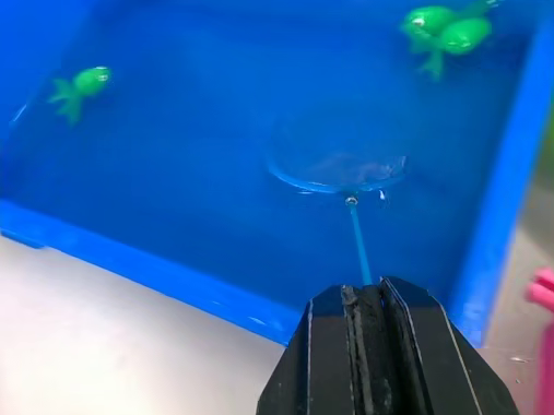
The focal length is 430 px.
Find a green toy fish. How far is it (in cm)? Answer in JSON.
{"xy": [90, 81], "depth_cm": 25.2}
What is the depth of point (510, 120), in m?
0.141
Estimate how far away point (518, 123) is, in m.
0.139
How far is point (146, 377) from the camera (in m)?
0.209
